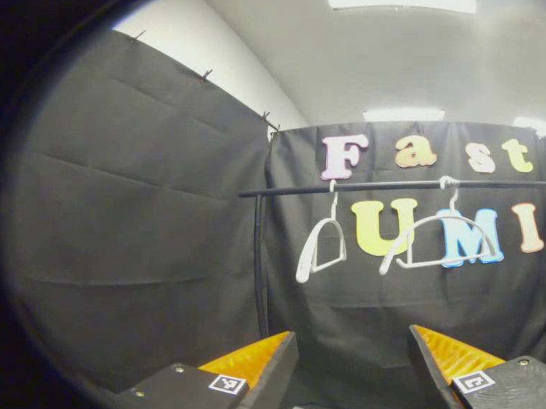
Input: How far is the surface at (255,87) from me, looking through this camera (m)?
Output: About 2.08 meters from the camera.
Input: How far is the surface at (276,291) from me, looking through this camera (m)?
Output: About 1.13 meters from the camera.
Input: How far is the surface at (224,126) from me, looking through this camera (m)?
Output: About 1.25 meters from the camera.
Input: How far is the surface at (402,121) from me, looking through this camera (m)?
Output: About 1.22 meters from the camera.
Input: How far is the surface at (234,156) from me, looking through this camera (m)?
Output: About 1.28 meters from the camera.
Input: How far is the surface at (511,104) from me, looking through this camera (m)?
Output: About 1.31 meters from the camera.
